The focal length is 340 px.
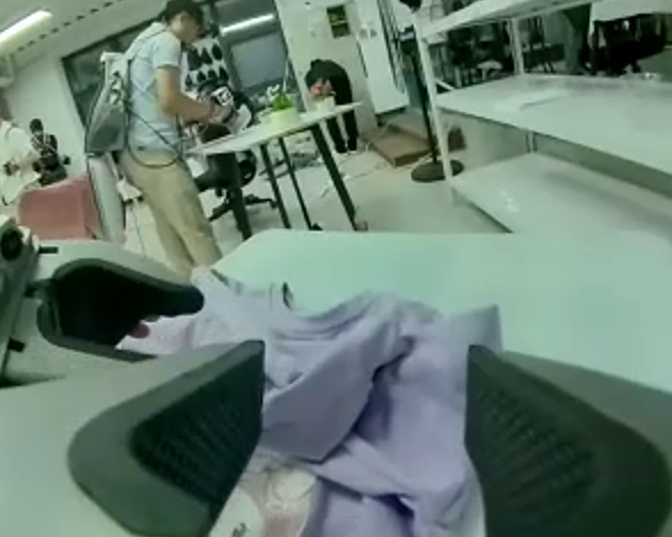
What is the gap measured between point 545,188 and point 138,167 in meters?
1.740

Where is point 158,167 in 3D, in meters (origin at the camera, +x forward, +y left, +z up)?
(1.180, 0.667, 0.348)

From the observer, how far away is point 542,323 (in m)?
0.271

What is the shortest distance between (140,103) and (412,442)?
133.8 cm

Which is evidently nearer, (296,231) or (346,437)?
(346,437)

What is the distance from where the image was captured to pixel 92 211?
70.86 inches

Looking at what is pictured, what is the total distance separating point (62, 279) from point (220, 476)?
172 mm

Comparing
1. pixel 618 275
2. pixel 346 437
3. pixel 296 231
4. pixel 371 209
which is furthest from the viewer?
pixel 371 209

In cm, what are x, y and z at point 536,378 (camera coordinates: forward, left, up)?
(7.3, -4.4, -2.7)

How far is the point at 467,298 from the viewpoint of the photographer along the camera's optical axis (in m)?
0.332

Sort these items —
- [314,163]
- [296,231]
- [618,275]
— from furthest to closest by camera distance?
1. [314,163]
2. [296,231]
3. [618,275]

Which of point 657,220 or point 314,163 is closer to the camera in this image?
point 657,220

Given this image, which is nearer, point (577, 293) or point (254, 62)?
point (577, 293)

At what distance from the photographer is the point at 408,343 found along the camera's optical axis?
265mm

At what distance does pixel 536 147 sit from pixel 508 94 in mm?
751

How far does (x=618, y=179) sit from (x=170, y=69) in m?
1.917

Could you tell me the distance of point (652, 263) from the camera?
0.862 ft

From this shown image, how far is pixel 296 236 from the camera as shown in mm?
573

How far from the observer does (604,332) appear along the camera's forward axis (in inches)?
9.30

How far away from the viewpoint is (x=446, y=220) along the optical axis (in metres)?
1.813

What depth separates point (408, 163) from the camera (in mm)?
2834

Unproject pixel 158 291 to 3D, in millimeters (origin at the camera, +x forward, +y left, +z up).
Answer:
(219, 115, -18)

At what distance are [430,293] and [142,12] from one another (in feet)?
17.622
